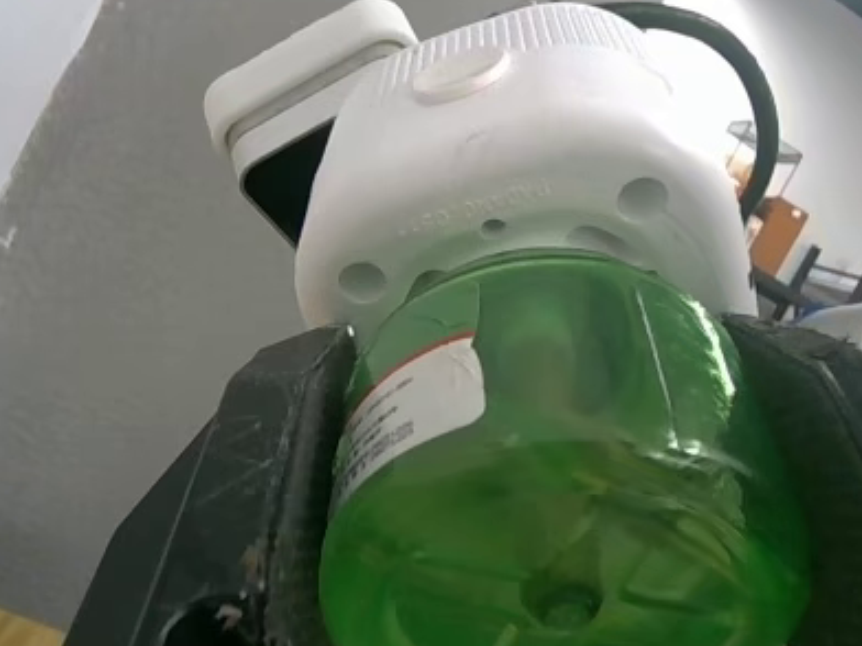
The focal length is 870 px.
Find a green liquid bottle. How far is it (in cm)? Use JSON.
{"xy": [566, 537], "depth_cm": 7.2}
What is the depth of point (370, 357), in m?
0.088
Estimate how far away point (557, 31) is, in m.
0.111
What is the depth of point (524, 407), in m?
0.072
